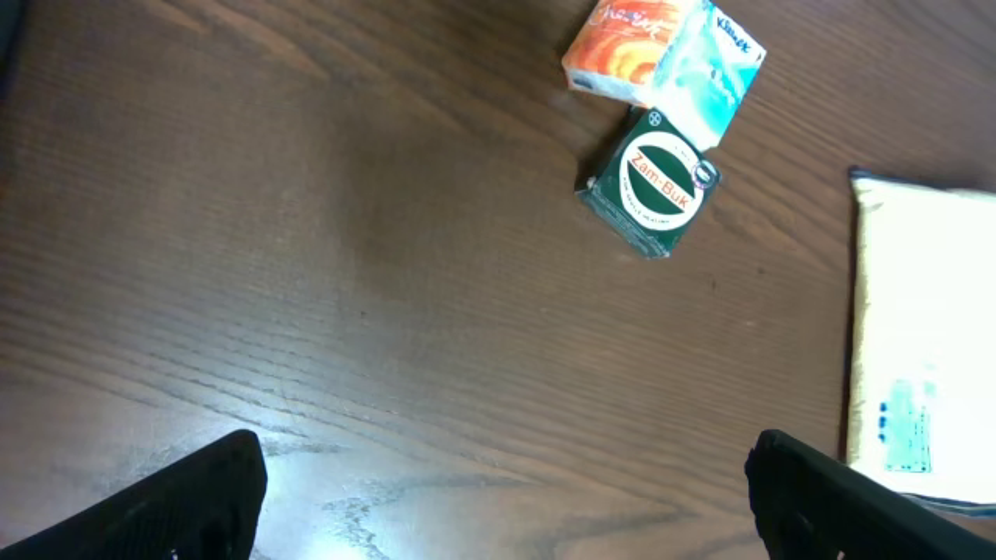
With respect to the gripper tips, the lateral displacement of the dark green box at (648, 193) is 8.3 cm right.
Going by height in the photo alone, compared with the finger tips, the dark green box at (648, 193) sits higher.
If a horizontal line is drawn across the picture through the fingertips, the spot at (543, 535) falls below it.
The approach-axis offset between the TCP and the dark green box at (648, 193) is 20.7 cm.
